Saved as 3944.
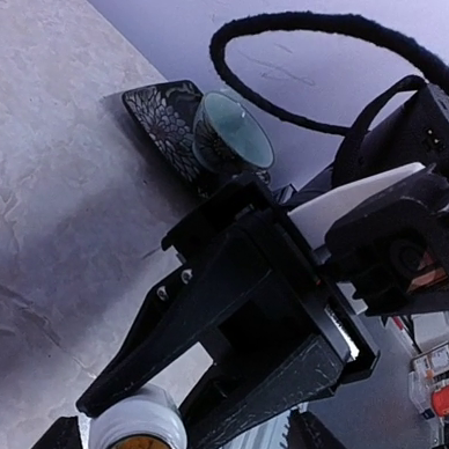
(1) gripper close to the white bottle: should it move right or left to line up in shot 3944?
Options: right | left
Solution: left
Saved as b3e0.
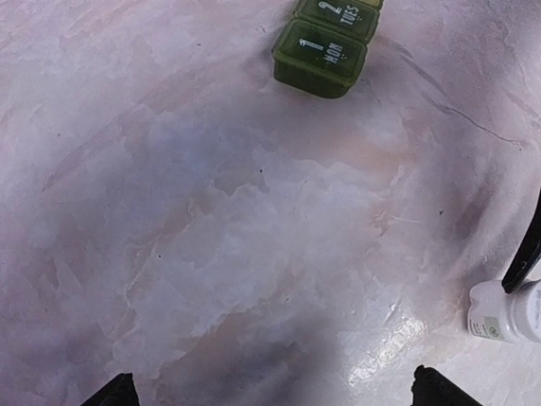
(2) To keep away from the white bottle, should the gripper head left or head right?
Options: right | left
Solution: left
